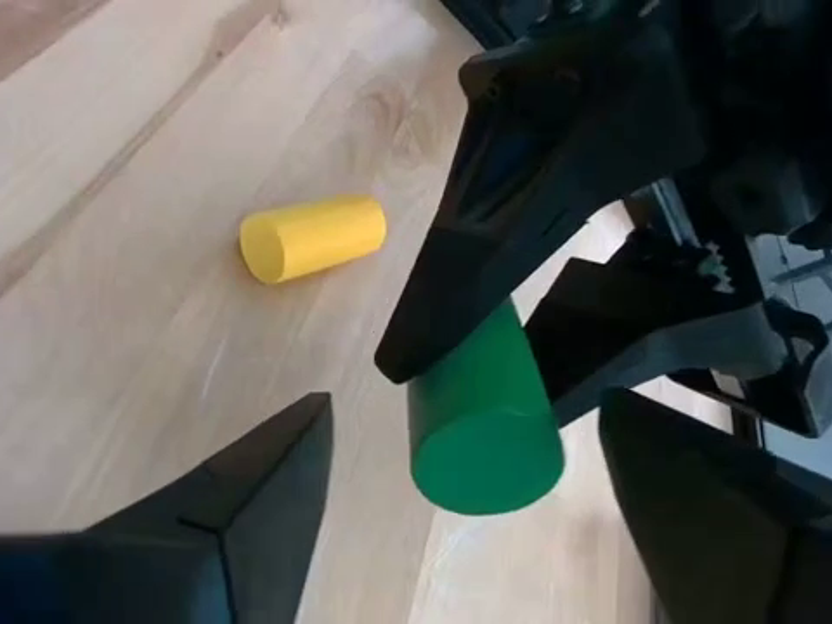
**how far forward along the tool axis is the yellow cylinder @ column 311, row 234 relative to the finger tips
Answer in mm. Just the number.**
134

